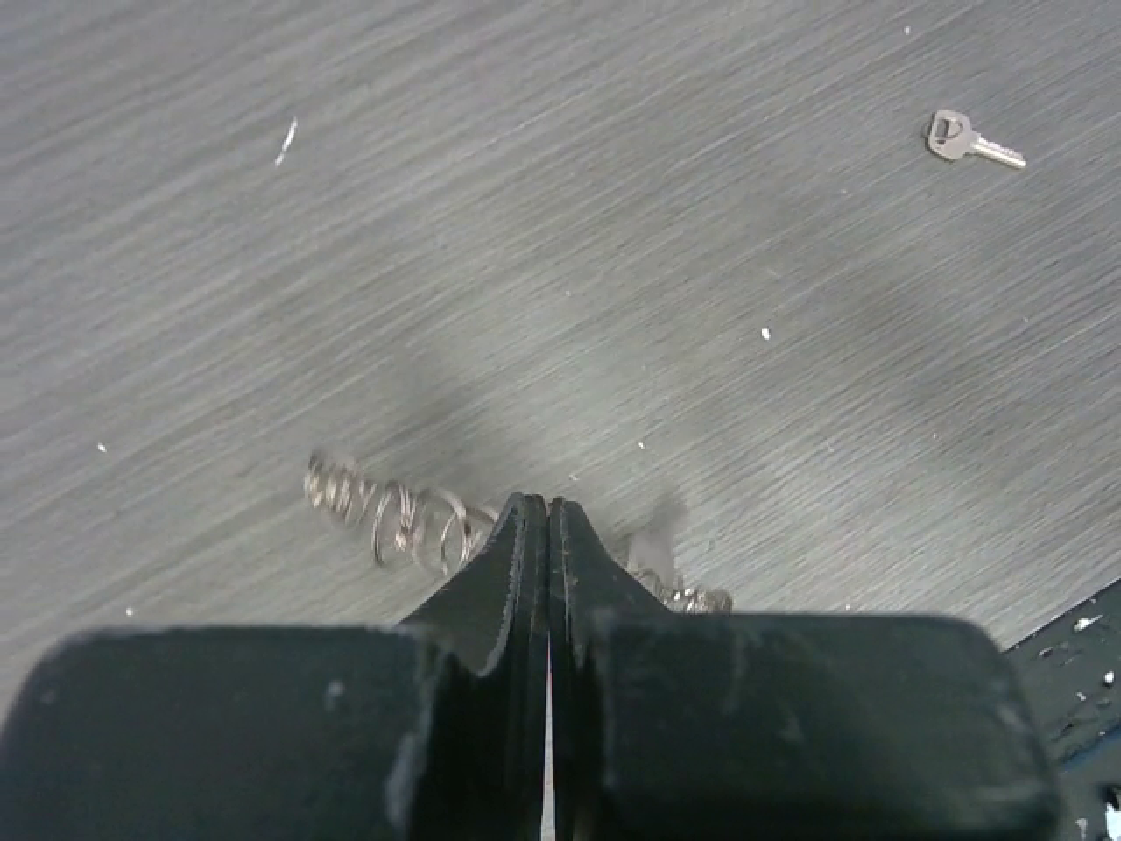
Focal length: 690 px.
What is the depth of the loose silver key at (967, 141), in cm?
34.8
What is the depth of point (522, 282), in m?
0.318
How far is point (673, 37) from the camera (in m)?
0.330
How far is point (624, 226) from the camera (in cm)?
32.3
